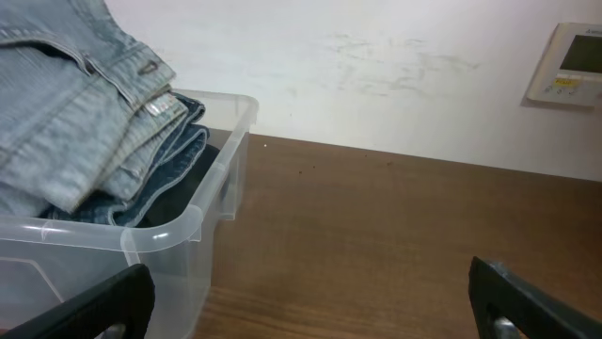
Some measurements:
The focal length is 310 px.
Is the gap between the fingertips and the blue garment at (82, 74) smaller than 170 millimetres? No
Which way, and how far, should the hand shift sideways to be centered on the container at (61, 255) in mm? Use a full sentence. The arm's lateral step to align the jaws with the container is 143 millimetres left.
How should I move, left or right, to get my gripper in line with the black garment at (170, 203)? Use a full sentence. Aligning the TCP with the black garment at (170, 203) requires a shift to the left.
How far ahead, along the approach direction, is the black garment at (170, 203) from the gripper fingers in mm? Use a full sentence. Only counting the approach direction, the black garment at (170, 203) is forward of the fingertip plane by 150 millimetres.
